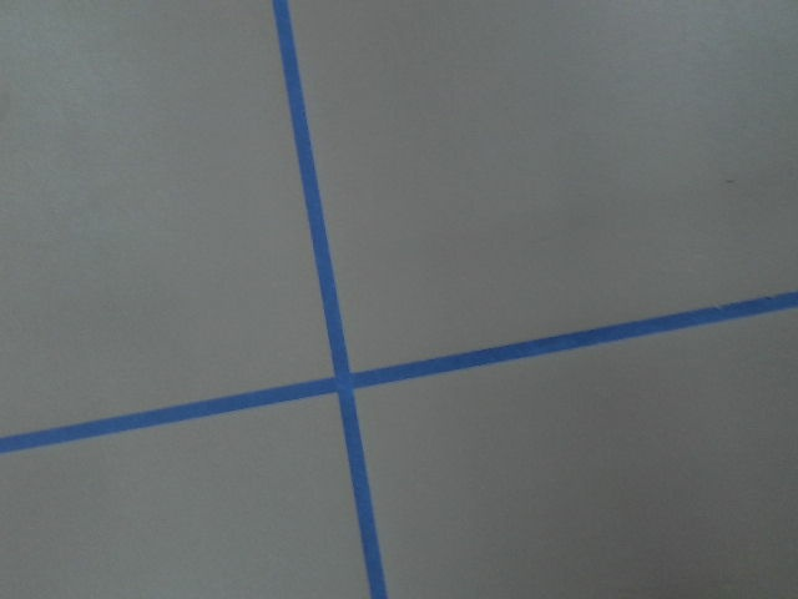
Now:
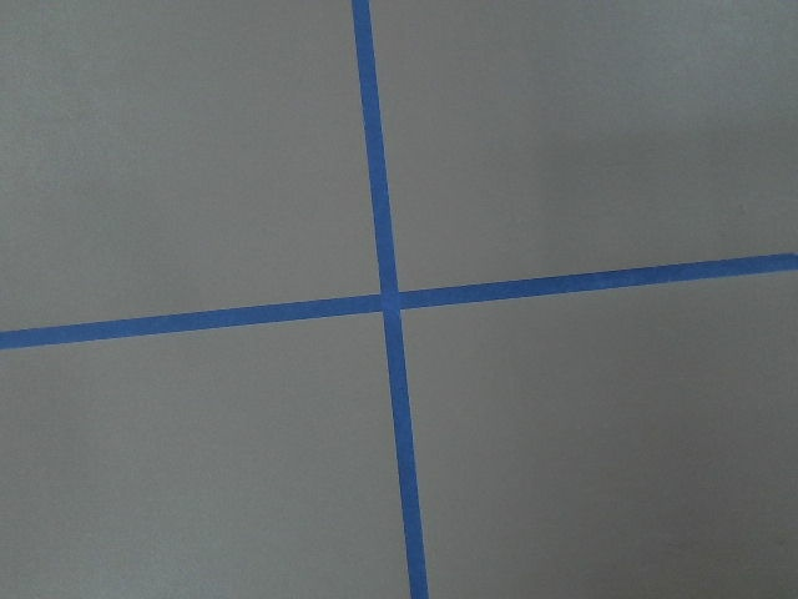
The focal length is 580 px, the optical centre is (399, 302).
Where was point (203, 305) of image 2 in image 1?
[175, 399]
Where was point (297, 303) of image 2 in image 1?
[259, 391]
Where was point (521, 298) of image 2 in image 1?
[463, 370]
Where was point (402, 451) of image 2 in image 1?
[364, 521]
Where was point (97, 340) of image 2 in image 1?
[84, 438]
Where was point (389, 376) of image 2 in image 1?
[348, 452]
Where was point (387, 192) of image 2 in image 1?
[333, 283]
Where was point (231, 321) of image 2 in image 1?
[201, 412]
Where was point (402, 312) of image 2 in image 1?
[355, 392]
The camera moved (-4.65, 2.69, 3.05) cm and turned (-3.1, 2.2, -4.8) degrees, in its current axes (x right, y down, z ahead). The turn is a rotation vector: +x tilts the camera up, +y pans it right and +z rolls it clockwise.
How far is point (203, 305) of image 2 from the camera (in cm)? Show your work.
Match in image 1: (175, 399)
Lens distortion: small
Without the rotation = (175, 399) rotated by (3.1, -2.2, 4.8) degrees = (145, 348)
Parallax in x = 145 − 203 = -58 px
Pixels from centre = 145 − 399 = -254 px
Depth = (focal length × move right − pixels from centre × move ahead) / parallax = (580 × (-4.65) − (-254) × 3.05) / (-58) = (-2697 − (-774.7)) / (-58) = -1922.3 / (-58) = 33.1 cm
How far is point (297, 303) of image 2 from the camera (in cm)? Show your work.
Match in image 1: (259, 391)
Lens distortion: small
Without the rotation = (259, 391) rotated by (3.1, -2.2, 4.8) degrees = (230, 347)
Parallax in x = 230 − 297 = -67 px
Pixels from centre = 230 − 399 = -169 px
Depth = (focal length × move right − pixels from centre × move ahead) / parallax = (580 × (-4.65) − (-169) × 3.05) / (-67) = (-2697 − (-515.45)) / (-67) = -2181.55 / (-67) = 32.6 cm
